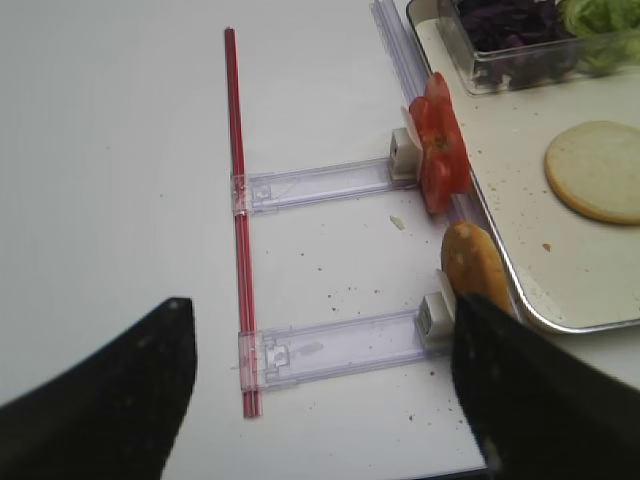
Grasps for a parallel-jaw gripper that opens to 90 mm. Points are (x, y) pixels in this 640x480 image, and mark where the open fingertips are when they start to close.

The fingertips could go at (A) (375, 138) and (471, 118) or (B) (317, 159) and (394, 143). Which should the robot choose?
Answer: A

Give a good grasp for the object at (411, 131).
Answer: [[378, 133], [472, 122]]

